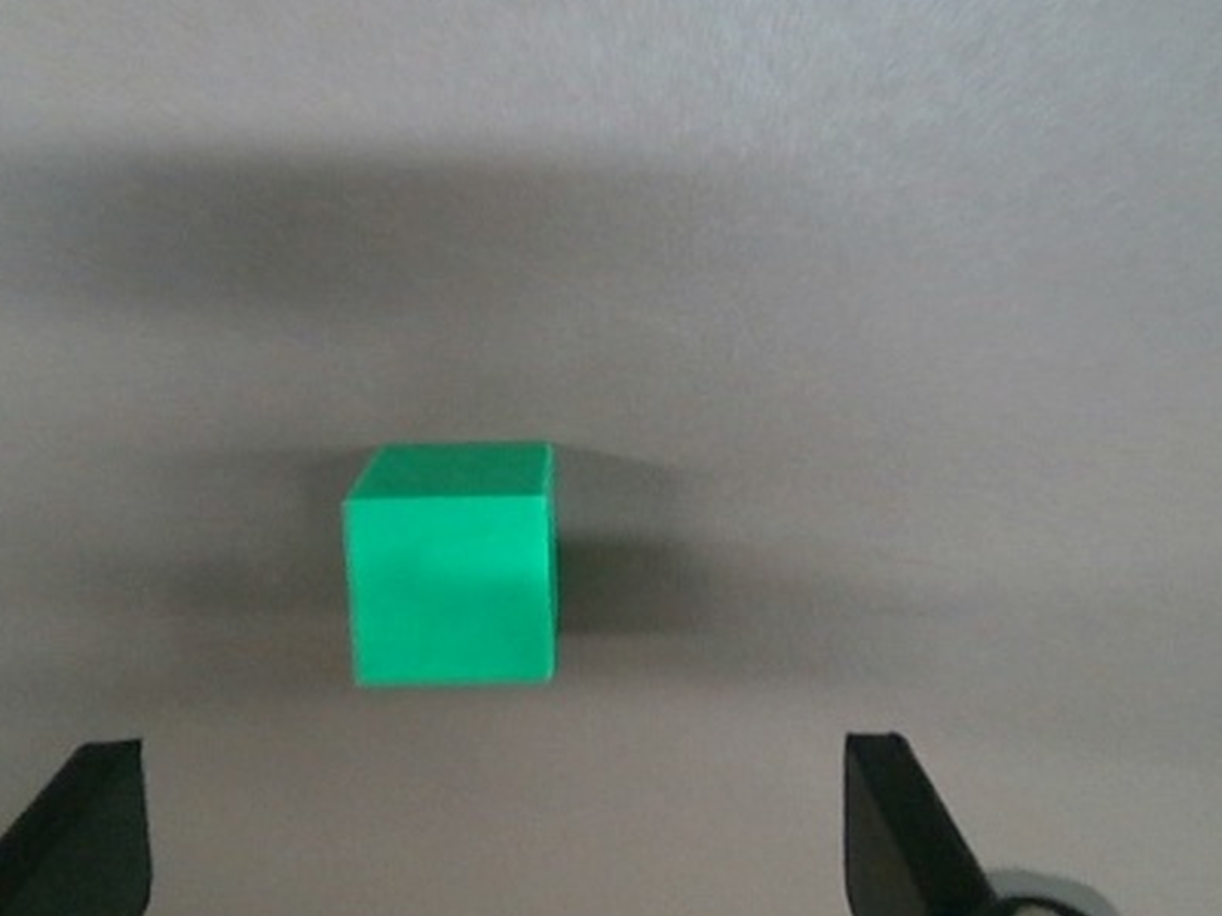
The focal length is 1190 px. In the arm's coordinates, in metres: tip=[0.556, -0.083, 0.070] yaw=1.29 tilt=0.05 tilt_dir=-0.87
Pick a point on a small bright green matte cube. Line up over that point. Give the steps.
Small bright green matte cube: pixel (448, 522)
Going straight down, the gripper lands at: (516, 636)
Gap right in the image ≈ -0.011 m
Gap up in the image ≈ 0.021 m
Image right, in the arm's axes = (cos(yaw), sin(yaw)) = (cos(1.29), sin(1.29)) = (0.277, 0.961)
Image up, in the arm's axes = (-sin(yaw), cos(yaw)) = (-0.961, 0.277)
Move = gap right × image right + gap up × image up = -0.011 × (0.277, 0.961) + 0.021 × (-0.961, 0.277) = (-0.023, -0.005) m
New position = tip + move = (0.556, -0.083) + (-0.023, -0.005) = (0.533, -0.088) m
Distance to move = √((-0.023)² + (-0.005)²) = 0.024 m
Lined up to begin with (within 0.02 m)? 0.024 ≥ 0.02, so no
